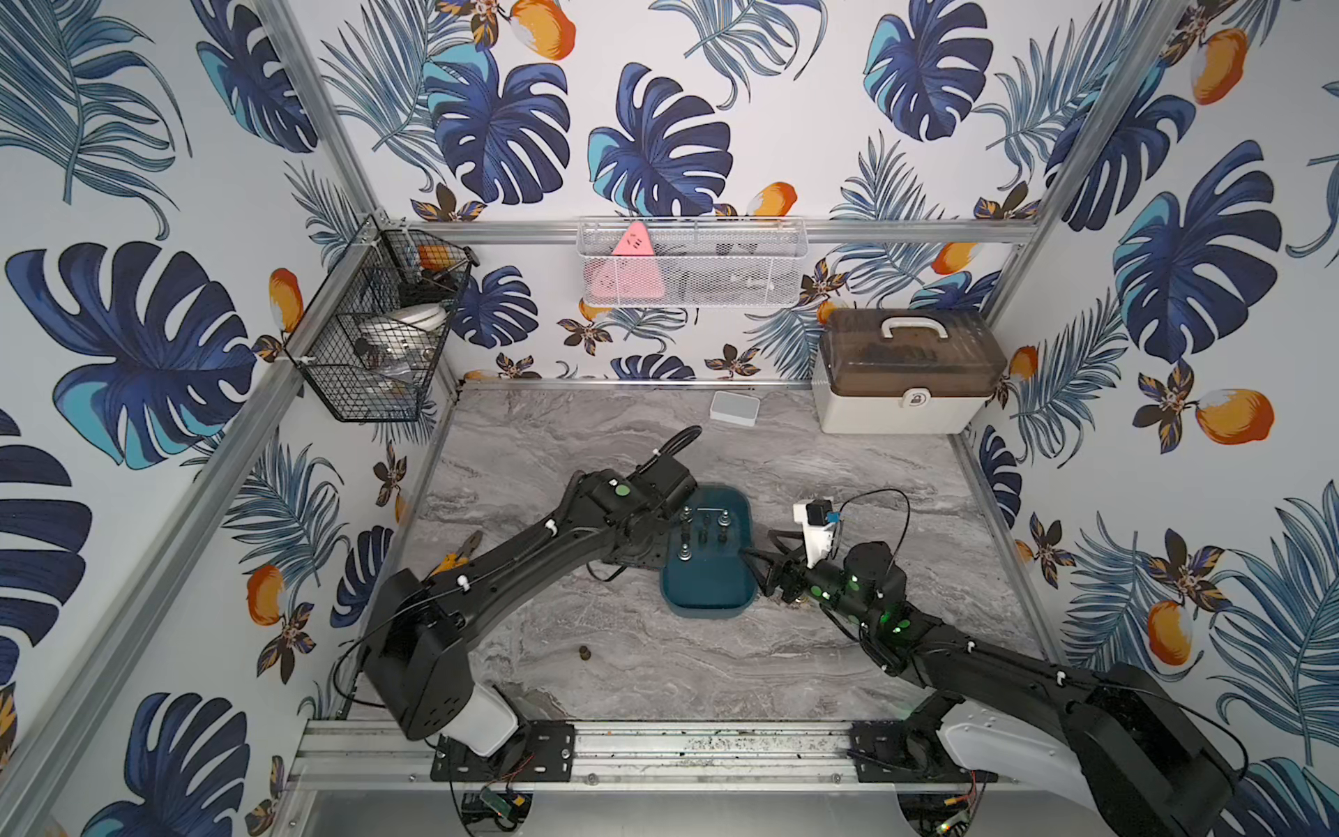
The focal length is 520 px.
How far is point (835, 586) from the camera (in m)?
0.710
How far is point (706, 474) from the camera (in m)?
1.081
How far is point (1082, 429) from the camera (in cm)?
86.2
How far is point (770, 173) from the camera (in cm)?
88.8
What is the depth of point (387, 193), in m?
0.913
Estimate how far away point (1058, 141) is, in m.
0.850
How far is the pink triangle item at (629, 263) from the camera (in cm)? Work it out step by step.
True size ≈ 12.3 cm
Edge pixels: (629, 227), (629, 299)
Apparent size = 299 - 227 = 72 px
Depth = focal length × true size / apparent size = 520 × 12.3 / 72 = 88.8 cm
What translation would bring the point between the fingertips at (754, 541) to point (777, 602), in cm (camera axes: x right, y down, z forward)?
5.5, 12.6, 9.5
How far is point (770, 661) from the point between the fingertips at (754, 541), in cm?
20.7
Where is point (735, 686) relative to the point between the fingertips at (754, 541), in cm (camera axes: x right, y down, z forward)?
-3.0, 23.1, 0.8
